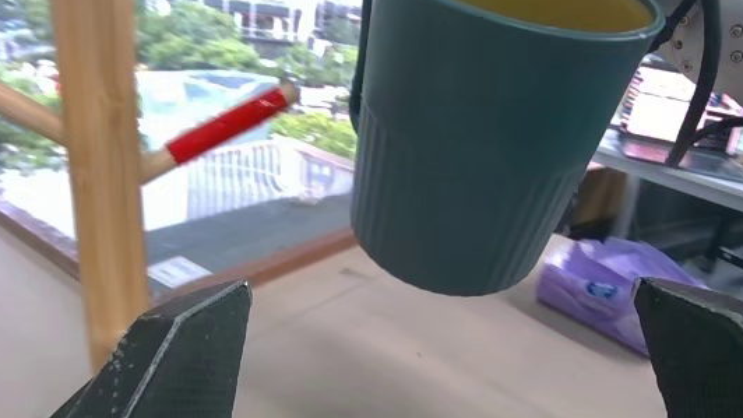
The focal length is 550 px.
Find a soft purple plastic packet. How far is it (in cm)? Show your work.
Position in the image: (587, 277)
Opposite edges: (595, 329), (640, 242)
Size in the image = √((640 - 595)² + (329 - 242)²) = 98 px
Real size ≈ 8.8 cm
Depth = focal length · real size / size in the image = 550 · 8.8 / 98 = 49.4 cm
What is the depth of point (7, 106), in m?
0.172
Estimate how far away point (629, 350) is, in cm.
49.6
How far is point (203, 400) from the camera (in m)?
0.077
